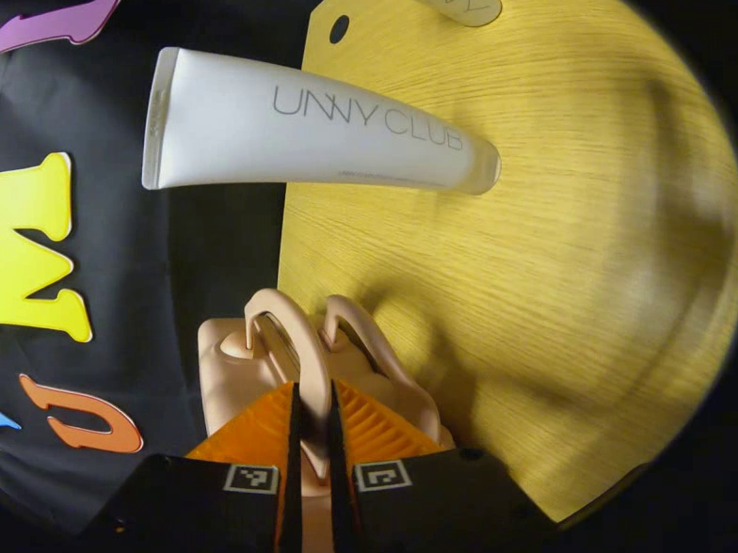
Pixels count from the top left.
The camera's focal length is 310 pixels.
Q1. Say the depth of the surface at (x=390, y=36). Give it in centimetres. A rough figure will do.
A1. 20

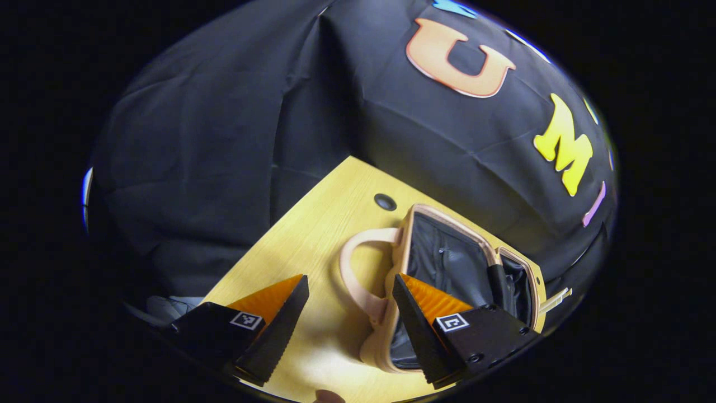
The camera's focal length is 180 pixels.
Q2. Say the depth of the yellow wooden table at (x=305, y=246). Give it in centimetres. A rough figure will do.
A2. 19

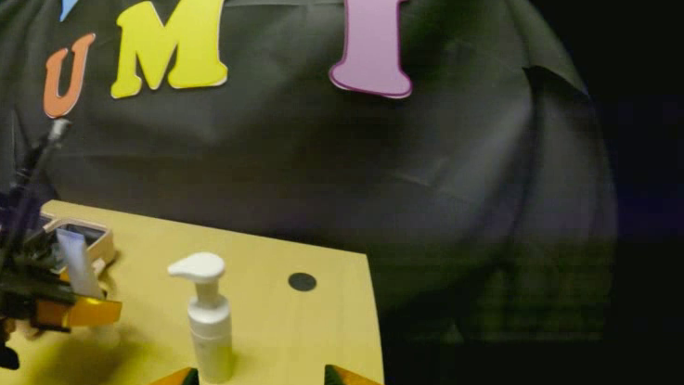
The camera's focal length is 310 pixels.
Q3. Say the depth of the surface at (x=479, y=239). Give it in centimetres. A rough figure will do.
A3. 74

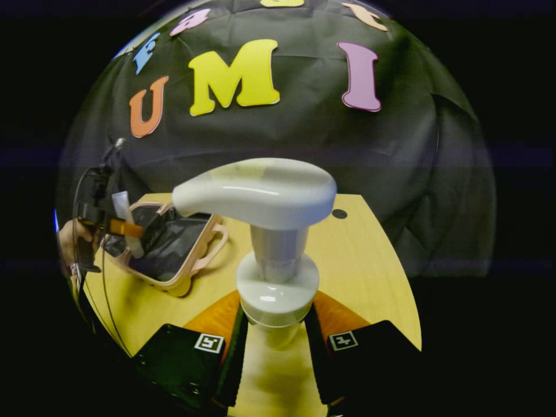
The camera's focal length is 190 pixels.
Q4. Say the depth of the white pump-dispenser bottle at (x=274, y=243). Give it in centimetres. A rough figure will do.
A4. 7

